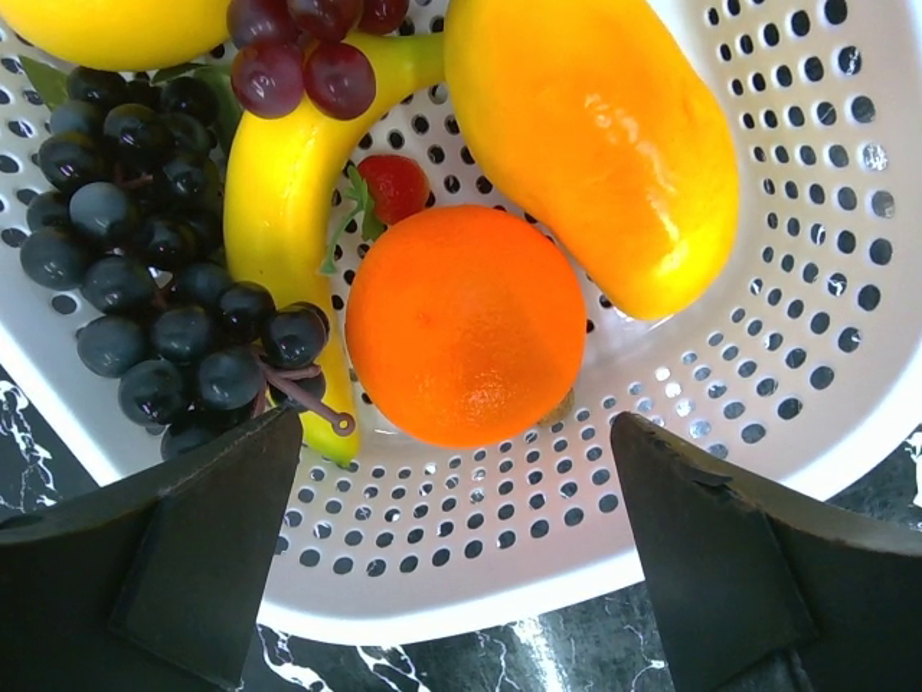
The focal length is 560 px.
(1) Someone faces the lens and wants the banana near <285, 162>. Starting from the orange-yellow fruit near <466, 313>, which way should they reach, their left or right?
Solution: right
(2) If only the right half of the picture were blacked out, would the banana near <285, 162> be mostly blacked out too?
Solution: no
